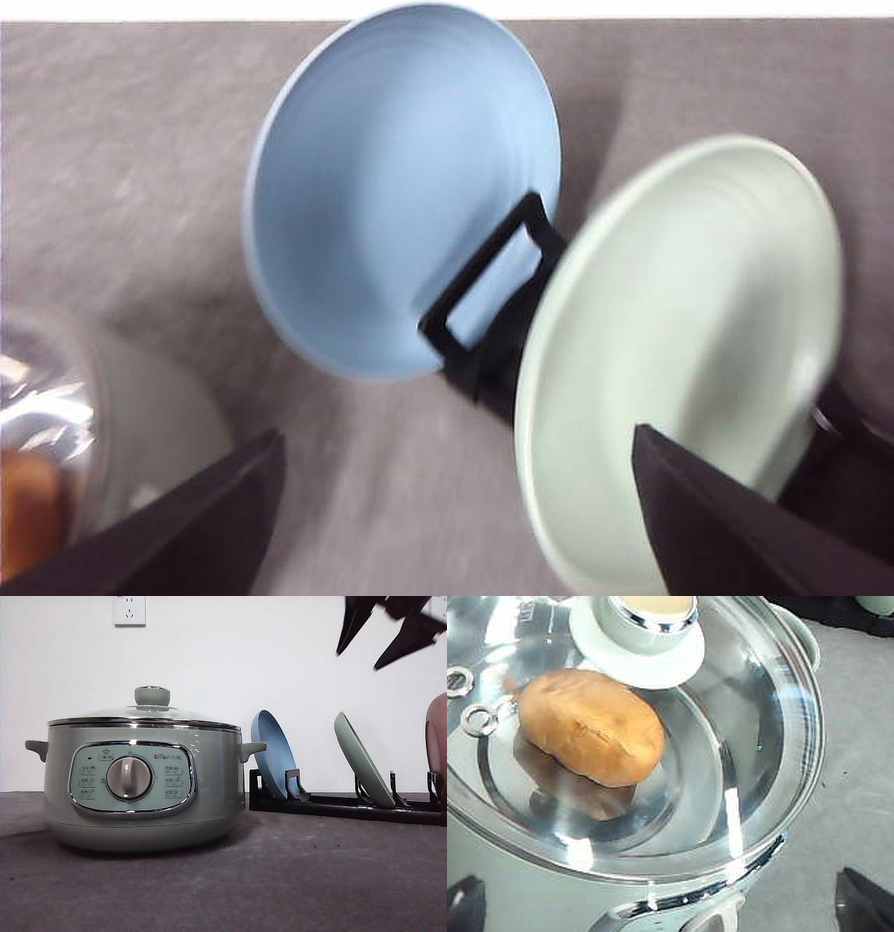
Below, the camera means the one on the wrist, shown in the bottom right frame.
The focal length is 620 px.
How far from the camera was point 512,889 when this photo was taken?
297 mm

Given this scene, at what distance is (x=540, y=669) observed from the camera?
404 mm

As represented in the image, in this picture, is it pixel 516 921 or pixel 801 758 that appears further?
pixel 801 758

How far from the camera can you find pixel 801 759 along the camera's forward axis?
14.13 inches

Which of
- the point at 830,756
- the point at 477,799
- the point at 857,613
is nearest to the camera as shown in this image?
the point at 477,799

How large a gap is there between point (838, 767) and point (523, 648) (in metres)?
0.29

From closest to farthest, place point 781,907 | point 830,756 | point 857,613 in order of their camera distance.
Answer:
1. point 781,907
2. point 830,756
3. point 857,613

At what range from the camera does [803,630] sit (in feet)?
1.41

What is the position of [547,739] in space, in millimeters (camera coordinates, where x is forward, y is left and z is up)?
(378, 74, 15)

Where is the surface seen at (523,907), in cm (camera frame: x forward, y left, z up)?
(30.7, 7.1, -7.0)

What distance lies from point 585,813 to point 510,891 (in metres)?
0.12

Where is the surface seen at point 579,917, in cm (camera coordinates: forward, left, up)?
(30.7, 4.4, -7.4)

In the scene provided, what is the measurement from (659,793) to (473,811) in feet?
0.60

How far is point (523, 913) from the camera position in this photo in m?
0.31

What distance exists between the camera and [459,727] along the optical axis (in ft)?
1.11

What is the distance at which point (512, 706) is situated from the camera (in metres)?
0.40

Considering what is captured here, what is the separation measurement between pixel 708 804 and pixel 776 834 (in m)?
0.11

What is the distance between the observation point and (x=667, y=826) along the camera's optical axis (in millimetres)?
424

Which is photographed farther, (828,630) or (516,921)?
(828,630)

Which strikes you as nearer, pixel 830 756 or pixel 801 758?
pixel 801 758

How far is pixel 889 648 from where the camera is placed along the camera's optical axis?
658 millimetres

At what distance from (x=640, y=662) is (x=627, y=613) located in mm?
25

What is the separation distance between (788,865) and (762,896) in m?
0.04
